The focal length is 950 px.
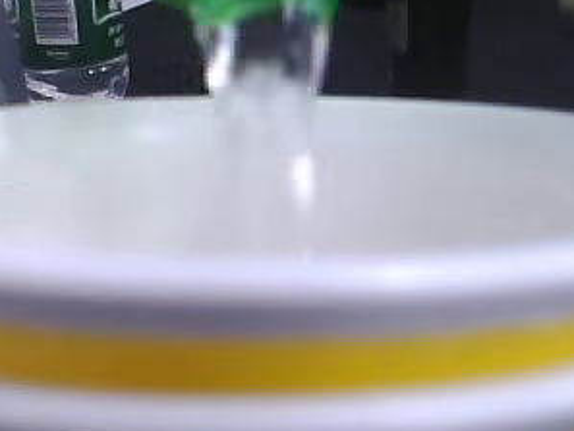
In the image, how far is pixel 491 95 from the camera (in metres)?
0.465

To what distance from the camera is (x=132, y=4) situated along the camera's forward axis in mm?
605

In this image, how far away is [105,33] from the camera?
432mm

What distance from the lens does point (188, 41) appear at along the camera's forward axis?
54.3 centimetres

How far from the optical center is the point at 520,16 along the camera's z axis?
0.593 metres

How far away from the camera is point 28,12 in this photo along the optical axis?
421 millimetres

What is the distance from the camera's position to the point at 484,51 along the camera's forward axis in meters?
0.528

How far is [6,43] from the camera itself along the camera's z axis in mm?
325
